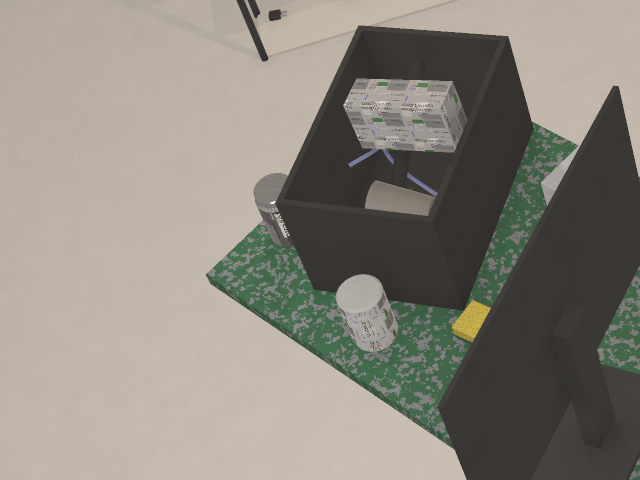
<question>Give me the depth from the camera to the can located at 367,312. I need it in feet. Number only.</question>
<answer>9.2</answer>
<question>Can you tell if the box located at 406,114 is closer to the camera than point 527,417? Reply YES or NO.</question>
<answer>NO.</answer>
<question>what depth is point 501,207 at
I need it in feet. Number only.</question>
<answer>9.8</answer>
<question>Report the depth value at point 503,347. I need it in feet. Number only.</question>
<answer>7.7</answer>
